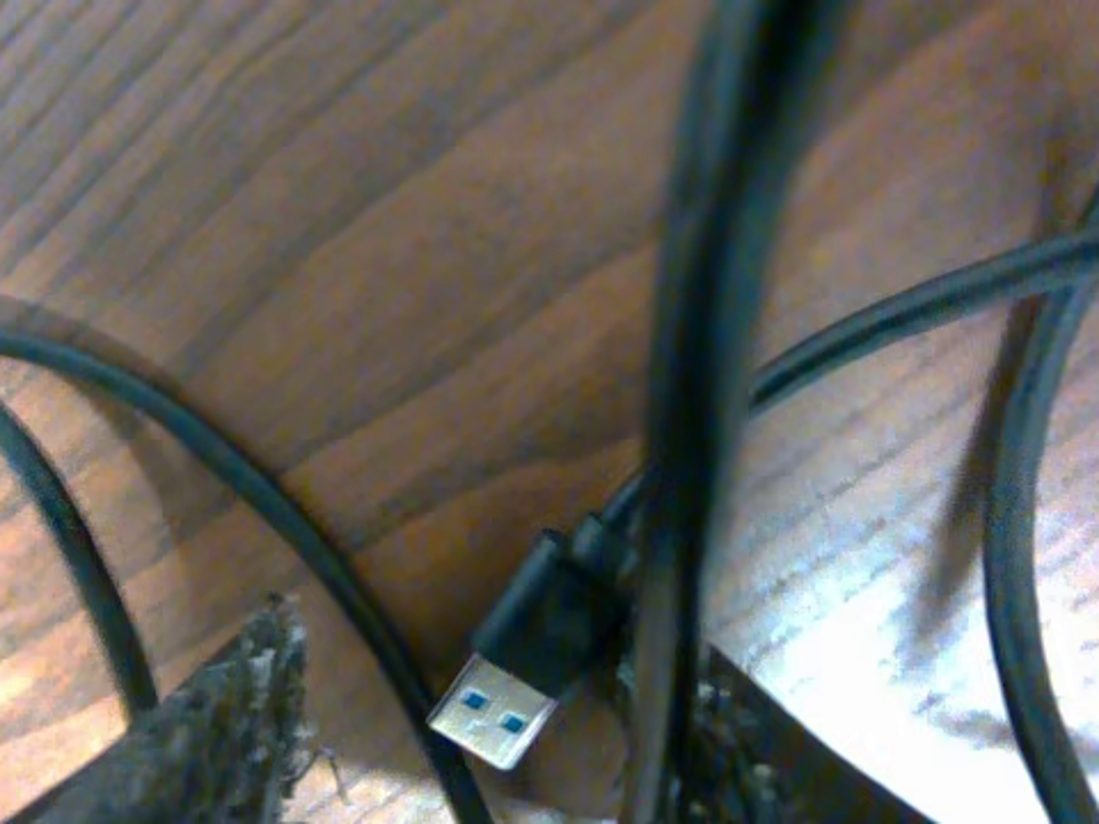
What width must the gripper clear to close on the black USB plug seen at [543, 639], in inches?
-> 0.6 in
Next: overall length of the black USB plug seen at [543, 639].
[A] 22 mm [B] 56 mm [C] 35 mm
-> [C] 35 mm
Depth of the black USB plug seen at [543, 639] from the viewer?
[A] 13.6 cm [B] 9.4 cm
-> [B] 9.4 cm
